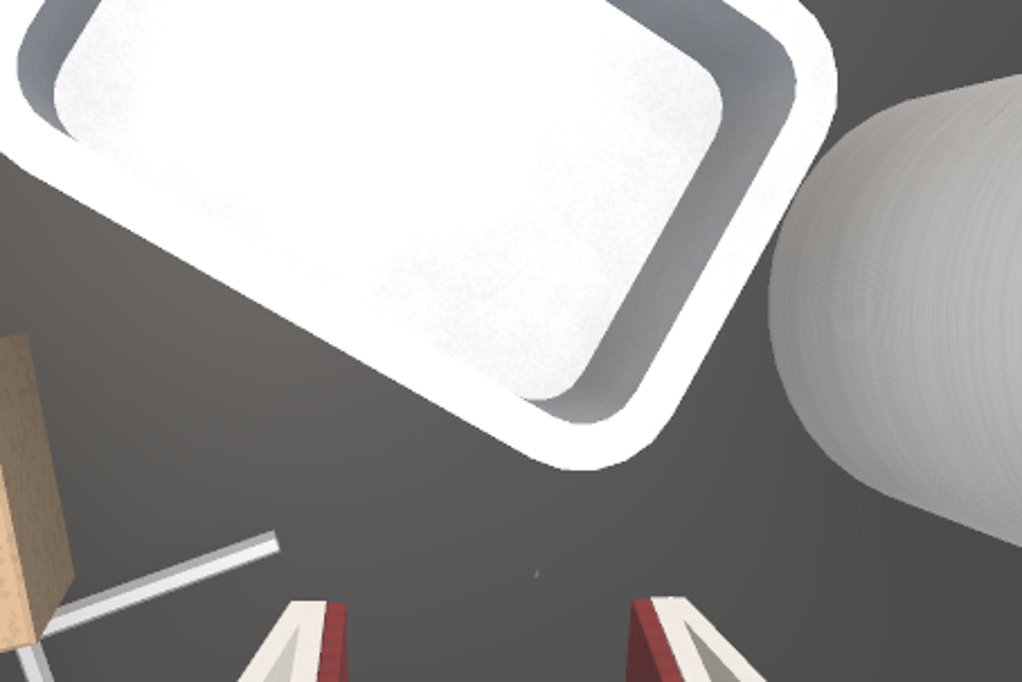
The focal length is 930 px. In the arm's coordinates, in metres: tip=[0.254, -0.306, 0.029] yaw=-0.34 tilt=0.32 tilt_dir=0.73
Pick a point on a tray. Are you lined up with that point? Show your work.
Tray: pixel (401, 66)
Where the gripper would land: (416, 527)
Gap right in the picture ≈ -0.002 m
Gap up in the picture ≈ 0.083 m
Picture right, in the arm's axes = (cos(yaw), sin(yaw)) = (cos(-0.34), sin(-0.34)) = (0.943, -0.333)
Picture up, in the arm's axes = (-sin(yaw), cos(yaw)) = (0.333, 0.943)
Move = gap right × picture right + gap up × picture up = -0.002 × (0.943, -0.333) + 0.083 × (0.333, 0.943) = (0.026, 0.079) m
Goal = tip + move = (0.254, -0.306) + (0.026, 0.079) = (0.280, -0.227) m
Distance to move = √(0.026² + 0.079²) = 0.083 m
Lined up (within 0.02 m)? 0.083 ≥ 0.02, so no
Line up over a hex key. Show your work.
Hex key: pixel (127, 599)
Where the gripper would land: (416, 527)
Gap right in the picture ≈ -0.051 m
Gap up in the picture ≈ -0.009 m
Picture right, in the arm's axes = (cos(yaw), sin(yaw)) = (cos(-0.34), sin(-0.34)) = (0.943, -0.333)
Picture up, in the arm's axes = (-sin(yaw), cos(yaw)) = (0.333, 0.943)
Move = gap right × picture right + gap up × picture up = -0.051 × (0.943, -0.333) + (-0.009) × (0.333, 0.943) = (-0.051, 0.008) m
Goal = tip + move = (0.254, -0.306) + (-0.051, 0.008) = (0.203, -0.298) m
Distance to move = √((-0.051)² + 0.008²) = 0.052 m
Lined up before moving (within 0.02 m)? 0.052 ≥ 0.02, so no
